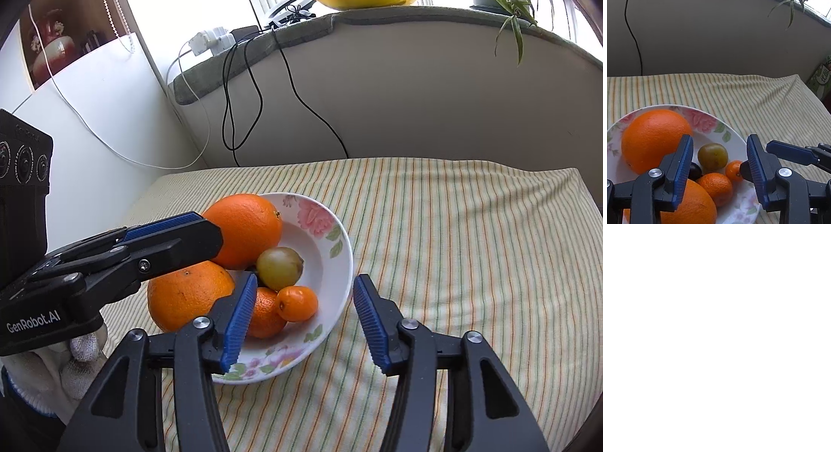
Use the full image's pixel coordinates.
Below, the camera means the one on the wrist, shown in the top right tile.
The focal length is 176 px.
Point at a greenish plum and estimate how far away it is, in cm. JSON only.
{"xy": [713, 156], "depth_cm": 18.0}
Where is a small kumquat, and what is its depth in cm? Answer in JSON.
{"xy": [733, 170], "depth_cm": 16.9}
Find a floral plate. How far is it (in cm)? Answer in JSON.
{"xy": [740, 214], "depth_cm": 14.9}
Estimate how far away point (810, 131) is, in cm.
32.3
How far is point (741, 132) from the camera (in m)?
0.267
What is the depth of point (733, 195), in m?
0.170
